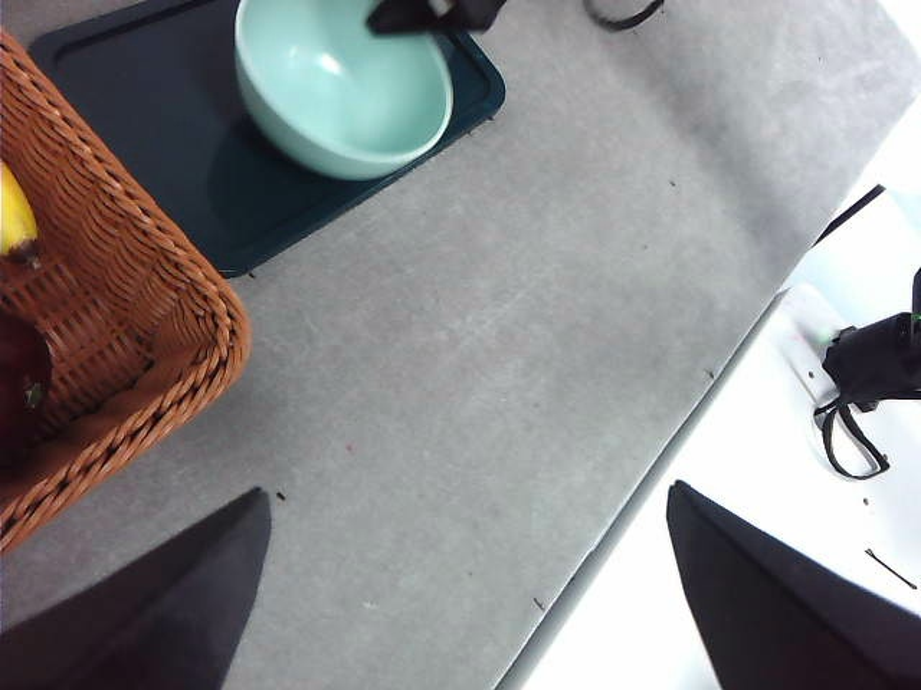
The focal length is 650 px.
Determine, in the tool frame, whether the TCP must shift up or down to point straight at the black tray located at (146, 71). Up
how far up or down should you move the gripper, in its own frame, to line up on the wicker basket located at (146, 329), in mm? Down by 34 mm
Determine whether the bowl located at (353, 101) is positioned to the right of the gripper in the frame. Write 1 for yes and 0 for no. 0
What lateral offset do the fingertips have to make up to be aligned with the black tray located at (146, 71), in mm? Left by 186 mm
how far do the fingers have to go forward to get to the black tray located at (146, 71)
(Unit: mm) 299 mm
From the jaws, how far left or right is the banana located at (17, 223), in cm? Left by 19.7 cm
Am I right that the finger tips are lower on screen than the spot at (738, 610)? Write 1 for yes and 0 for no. 0
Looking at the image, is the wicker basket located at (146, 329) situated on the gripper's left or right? Left
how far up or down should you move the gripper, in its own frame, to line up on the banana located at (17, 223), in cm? Up by 2.1 cm
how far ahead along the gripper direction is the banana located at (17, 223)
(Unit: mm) 179 mm
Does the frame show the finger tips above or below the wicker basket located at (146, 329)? Below
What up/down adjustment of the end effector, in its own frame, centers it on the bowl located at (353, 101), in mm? Up by 71 mm
